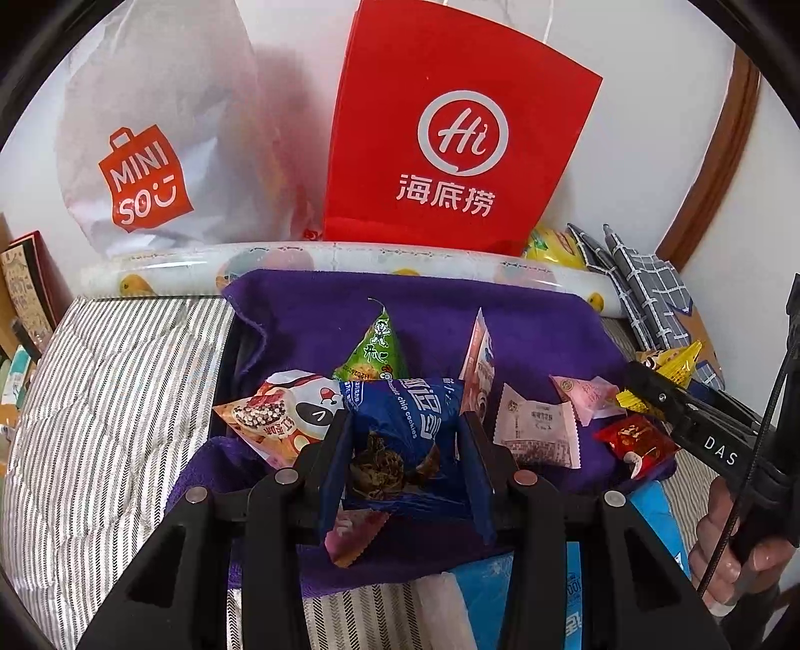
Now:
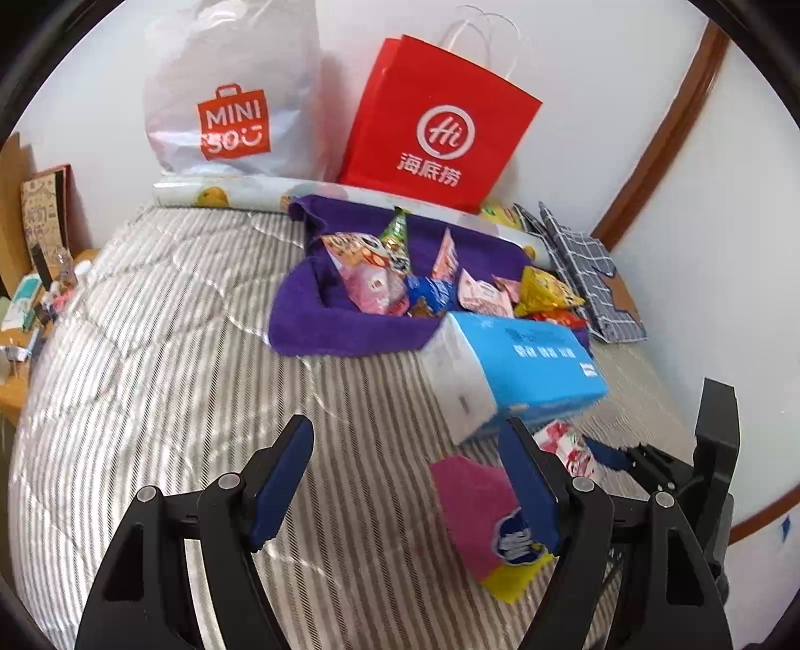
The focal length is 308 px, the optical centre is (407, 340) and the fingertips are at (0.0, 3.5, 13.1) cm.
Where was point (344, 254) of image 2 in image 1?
[268, 440]
